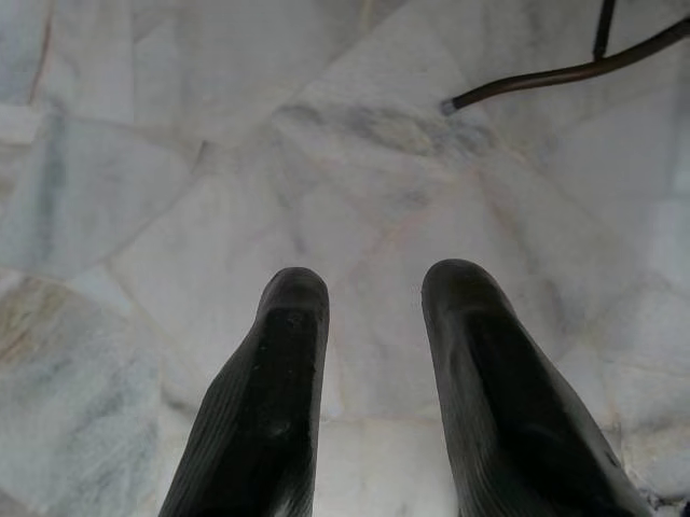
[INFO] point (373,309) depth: 70.3 cm
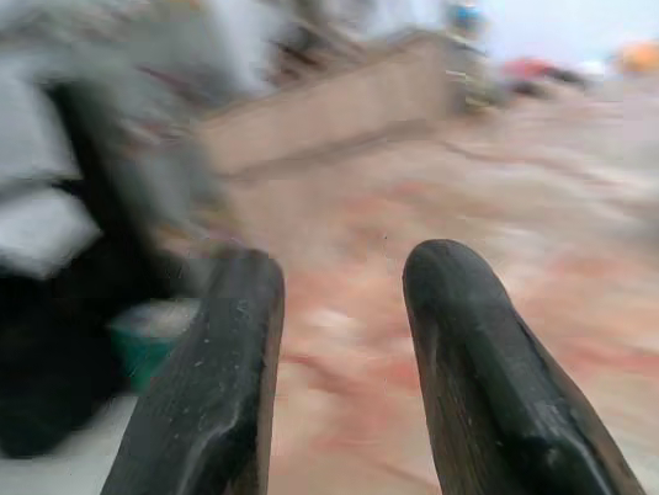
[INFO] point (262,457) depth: 6.5 cm
